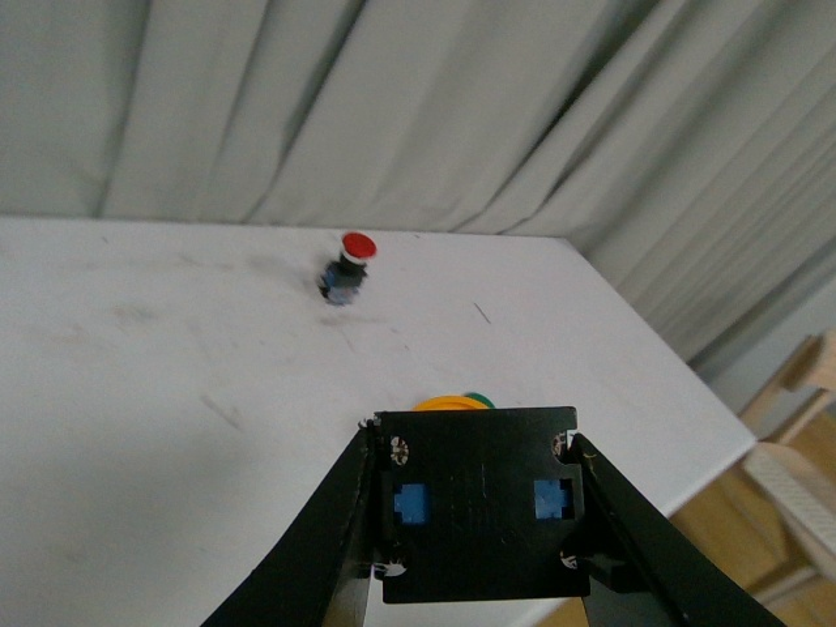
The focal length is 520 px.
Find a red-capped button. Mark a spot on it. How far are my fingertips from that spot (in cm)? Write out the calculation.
Where the fingertips would meet: at (464, 430), depth ≈ 10.2 cm
Red-capped button: at (358, 244), depth ≈ 53.2 cm
Ahead = object depth - fingertip depth = 53.2 - 10.2 = 43.0 cm
Right of the fingertips ≈ -7.0 cm
Down from the fingertips ≈ -9.9 cm
Total distance = sqrt(ahead^2 + right^2 + down^2) = sqrt(43.0^2 + (-7.0)^2 + (-9.9)^2) = 44.7 cm
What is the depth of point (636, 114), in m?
0.714
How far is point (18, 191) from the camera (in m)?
0.430
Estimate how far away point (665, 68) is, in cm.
66.4
